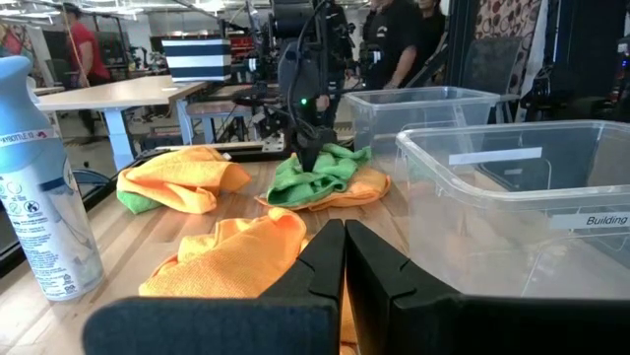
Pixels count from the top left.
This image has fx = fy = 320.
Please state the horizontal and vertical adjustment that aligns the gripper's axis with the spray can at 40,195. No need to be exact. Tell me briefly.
It's 0.27 m to the left and 0.06 m down.
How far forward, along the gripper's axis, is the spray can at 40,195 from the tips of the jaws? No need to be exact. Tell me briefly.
Still 0.18 m.
